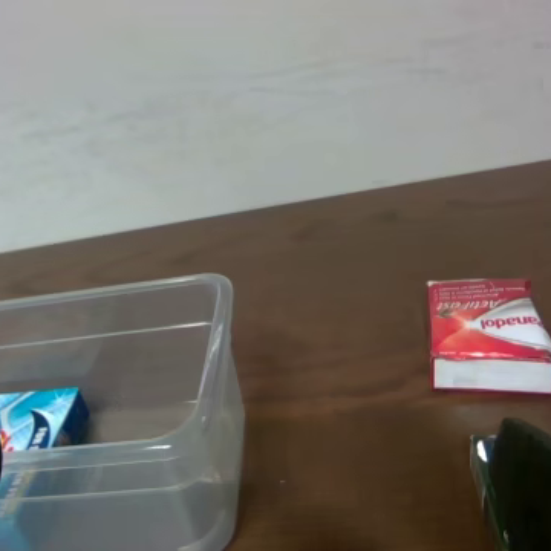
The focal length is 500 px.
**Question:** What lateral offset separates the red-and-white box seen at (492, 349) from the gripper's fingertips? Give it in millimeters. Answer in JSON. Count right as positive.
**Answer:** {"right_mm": 146}

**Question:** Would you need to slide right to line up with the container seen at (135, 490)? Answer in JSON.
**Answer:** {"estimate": false}

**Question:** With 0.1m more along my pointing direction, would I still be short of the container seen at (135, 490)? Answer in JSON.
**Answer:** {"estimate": false}

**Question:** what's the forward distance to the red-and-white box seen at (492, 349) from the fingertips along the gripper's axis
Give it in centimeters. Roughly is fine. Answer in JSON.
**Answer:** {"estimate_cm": 18}

